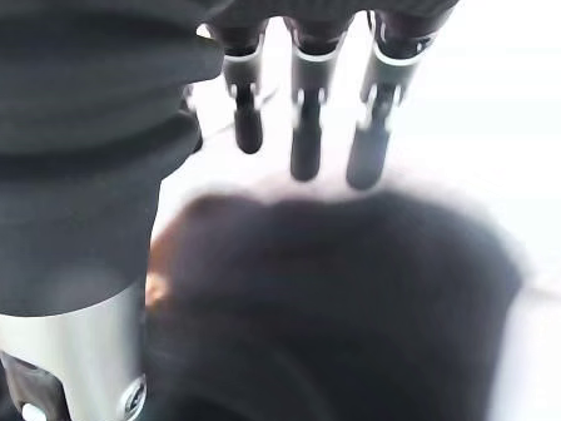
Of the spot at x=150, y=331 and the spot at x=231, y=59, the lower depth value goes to the spot at x=231, y=59.
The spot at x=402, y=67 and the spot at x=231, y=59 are 5.9 cm apart.
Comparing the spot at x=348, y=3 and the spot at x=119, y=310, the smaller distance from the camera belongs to the spot at x=119, y=310.
